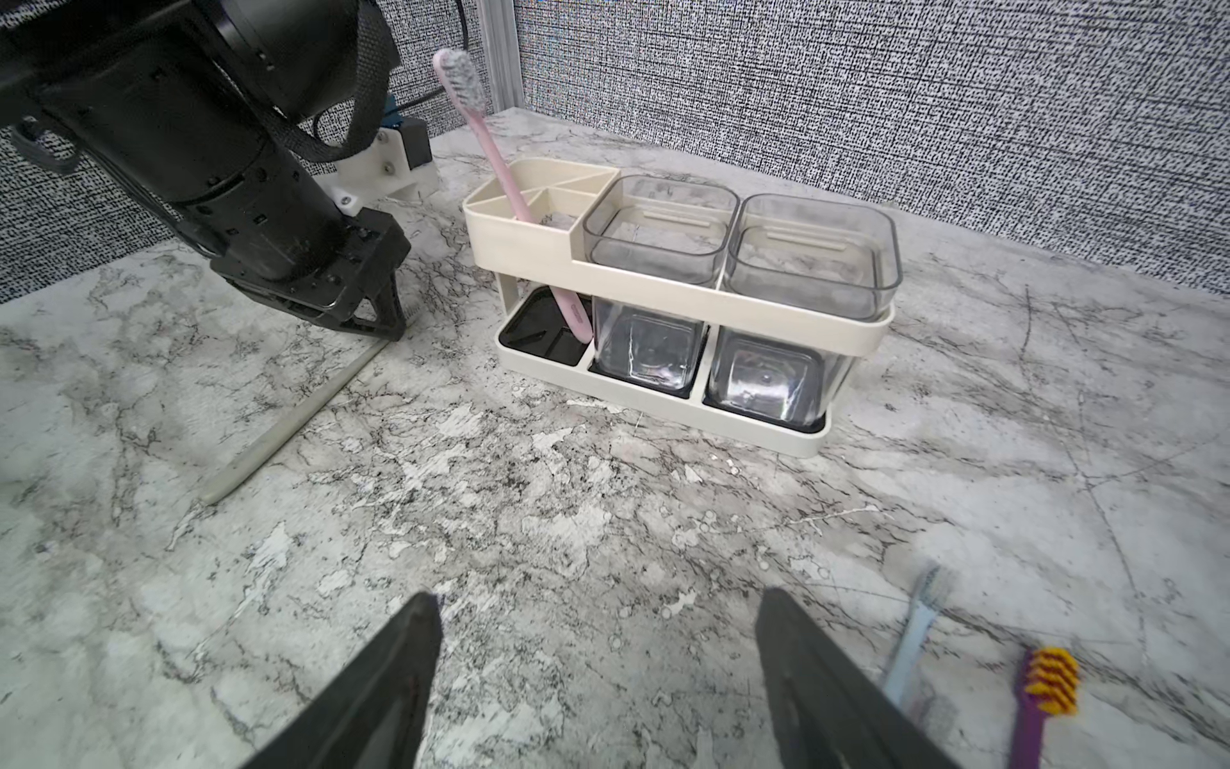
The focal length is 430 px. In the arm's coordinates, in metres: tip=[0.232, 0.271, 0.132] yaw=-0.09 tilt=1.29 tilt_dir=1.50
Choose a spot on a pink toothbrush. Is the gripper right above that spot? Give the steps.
Pink toothbrush: pixel (455, 68)
Where the gripper would land: (611, 734)
Error right in the image ≈ -0.060 m
Error up in the image ≈ 0.177 m
Image right, in the arm's axes = (cos(yaw), sin(yaw)) = (cos(-0.09), sin(-0.09)) = (0.996, -0.090)
Image up, in the arm's axes = (-sin(yaw), cos(yaw)) = (0.090, 0.996)
Move = error right × image right + error up × image up = -0.060 × (0.996, -0.090) + 0.177 × (0.090, 0.996) = (-0.044, 0.182) m
Goal = tip + move = (0.232, 0.271) + (-0.044, 0.182) = (0.188, 0.453) m
Distance to move = √((-0.044)² + 0.182²) = 0.187 m
Lined up (within 0.02 m)? 0.187 ≥ 0.02, so no
